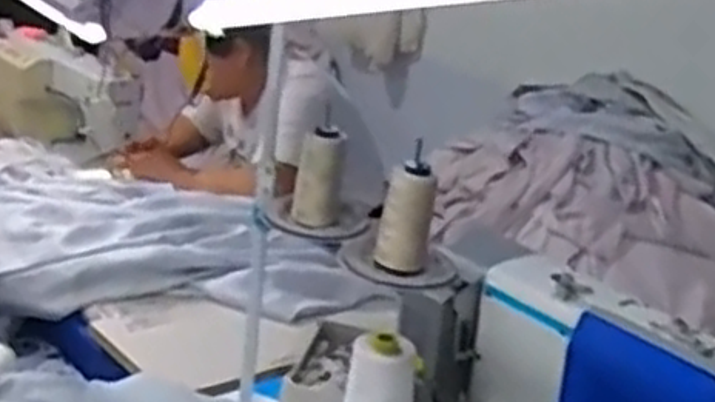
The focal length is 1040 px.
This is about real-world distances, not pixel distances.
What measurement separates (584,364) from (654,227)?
1863mm

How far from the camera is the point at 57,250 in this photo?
168.0cm

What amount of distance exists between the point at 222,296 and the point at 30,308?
0.316 metres

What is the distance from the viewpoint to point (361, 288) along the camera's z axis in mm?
1671

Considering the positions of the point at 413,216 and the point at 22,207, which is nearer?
the point at 413,216

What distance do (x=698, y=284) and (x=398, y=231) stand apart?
1911 mm

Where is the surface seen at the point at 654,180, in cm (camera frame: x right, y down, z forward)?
(80.3, -5.5, 286.2)

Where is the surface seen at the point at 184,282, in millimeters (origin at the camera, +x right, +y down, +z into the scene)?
(-280, 131, 1672)

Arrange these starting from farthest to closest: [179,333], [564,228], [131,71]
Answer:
[564,228], [131,71], [179,333]

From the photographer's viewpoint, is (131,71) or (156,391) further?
(131,71)

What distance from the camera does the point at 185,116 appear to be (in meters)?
2.343

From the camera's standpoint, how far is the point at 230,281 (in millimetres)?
1642

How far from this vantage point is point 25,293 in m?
1.660

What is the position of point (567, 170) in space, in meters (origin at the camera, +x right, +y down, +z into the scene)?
(0.577, -0.085, 2.891)

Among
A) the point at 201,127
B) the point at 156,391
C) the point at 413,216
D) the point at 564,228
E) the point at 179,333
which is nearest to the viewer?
the point at 413,216

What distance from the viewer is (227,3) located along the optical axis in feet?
3.091

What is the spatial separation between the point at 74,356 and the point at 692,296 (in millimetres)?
1773

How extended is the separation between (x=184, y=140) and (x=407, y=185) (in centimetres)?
147.0

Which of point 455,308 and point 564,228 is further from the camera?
point 564,228

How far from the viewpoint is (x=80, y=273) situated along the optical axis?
164.9 cm

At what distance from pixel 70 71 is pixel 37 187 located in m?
0.419

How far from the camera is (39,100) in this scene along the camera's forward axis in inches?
92.78

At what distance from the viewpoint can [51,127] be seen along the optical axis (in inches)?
93.89
